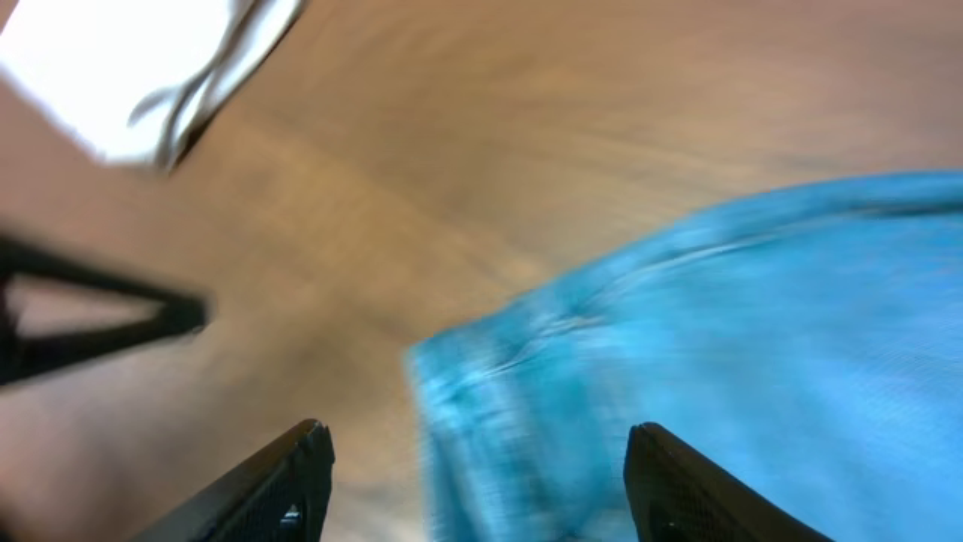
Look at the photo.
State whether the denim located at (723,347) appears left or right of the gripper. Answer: Right.
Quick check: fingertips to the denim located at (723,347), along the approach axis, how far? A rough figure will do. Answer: Roughly 11cm.
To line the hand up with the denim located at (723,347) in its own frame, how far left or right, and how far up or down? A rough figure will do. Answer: 11cm right and 5cm down.
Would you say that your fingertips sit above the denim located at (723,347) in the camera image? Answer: No.
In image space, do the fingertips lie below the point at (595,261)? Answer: Yes.
